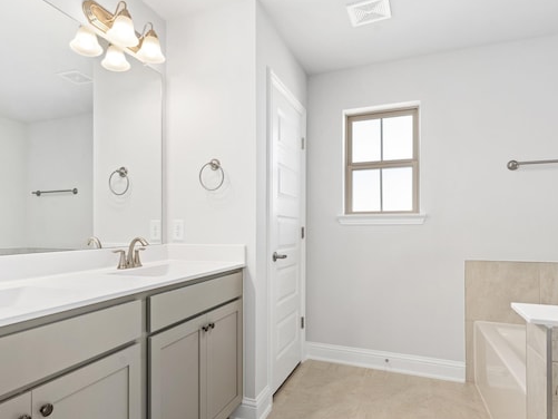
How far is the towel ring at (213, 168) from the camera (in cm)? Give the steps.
Opposite edges: (212, 158), (211, 191)
Physical size ≈ 19.4 cm
Size in the image = √((212 - 211)² + (191 - 158)²) = 33 px
Focal length ≈ 350 px
Depth = focal length · physical size / size in the image = 350 · 19.4 / 33 = 205.8 cm
